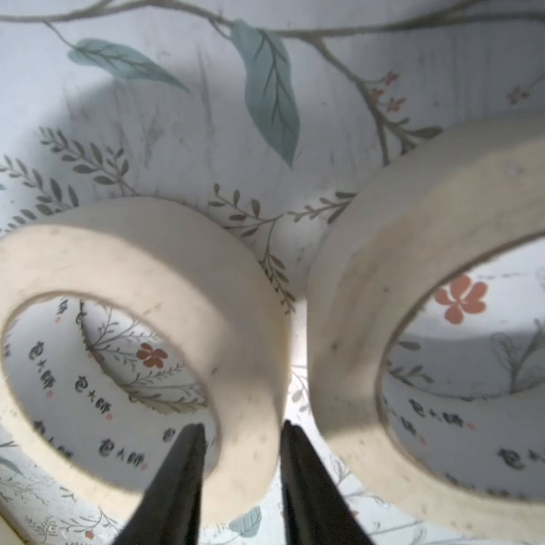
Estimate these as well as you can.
Operator: How far away is the cream art tape roll located at 502,286 from the hand's fingertips?
Robot: 0.095 meters
